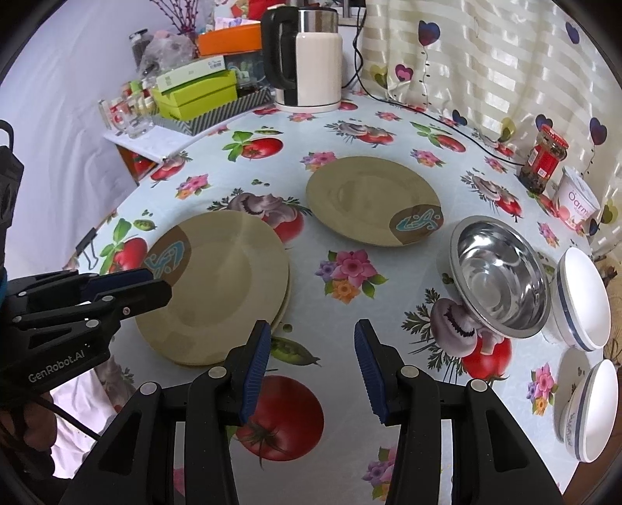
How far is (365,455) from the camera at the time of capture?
0.127 metres

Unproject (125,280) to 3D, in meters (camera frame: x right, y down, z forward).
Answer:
(-0.130, 0.012, 0.131)

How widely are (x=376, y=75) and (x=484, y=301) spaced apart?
0.542 metres

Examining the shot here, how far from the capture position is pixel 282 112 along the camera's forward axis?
42.1 cm

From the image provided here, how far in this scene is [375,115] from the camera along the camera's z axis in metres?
0.416

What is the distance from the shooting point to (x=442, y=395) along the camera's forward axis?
65mm

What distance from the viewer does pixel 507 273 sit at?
18.6 centimetres

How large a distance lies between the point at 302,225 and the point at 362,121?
0.296m

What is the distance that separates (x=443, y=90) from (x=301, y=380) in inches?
23.86

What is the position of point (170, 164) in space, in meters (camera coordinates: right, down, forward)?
(-0.236, -0.169, 0.328)

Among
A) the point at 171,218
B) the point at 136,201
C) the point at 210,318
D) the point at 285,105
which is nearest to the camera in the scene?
the point at 210,318

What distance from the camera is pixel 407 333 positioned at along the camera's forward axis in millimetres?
177

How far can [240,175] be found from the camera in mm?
296

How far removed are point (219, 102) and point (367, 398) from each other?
0.581 meters

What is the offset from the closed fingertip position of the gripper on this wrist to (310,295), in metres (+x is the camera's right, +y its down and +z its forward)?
(-0.001, -0.010, 0.070)

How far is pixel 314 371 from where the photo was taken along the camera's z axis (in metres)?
0.165

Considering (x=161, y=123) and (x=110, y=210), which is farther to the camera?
(x=110, y=210)

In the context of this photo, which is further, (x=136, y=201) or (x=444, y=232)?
(x=136, y=201)

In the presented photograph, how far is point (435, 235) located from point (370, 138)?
0.216m

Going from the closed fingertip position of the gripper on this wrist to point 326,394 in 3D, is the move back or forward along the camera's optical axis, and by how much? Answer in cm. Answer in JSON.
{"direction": "forward", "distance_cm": 2.6}

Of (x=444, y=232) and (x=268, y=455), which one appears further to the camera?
(x=444, y=232)

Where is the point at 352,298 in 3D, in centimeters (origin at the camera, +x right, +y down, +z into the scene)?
(3.5, 2.9, 19.6)

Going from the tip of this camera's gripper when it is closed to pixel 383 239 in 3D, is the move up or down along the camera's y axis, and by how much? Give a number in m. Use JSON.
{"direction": "up", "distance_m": 0.059}

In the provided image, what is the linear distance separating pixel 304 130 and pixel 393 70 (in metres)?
0.334

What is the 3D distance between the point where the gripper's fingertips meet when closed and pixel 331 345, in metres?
0.055

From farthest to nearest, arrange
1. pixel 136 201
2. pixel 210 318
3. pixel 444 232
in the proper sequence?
pixel 136 201 → pixel 444 232 → pixel 210 318

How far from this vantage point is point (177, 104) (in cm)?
35.0
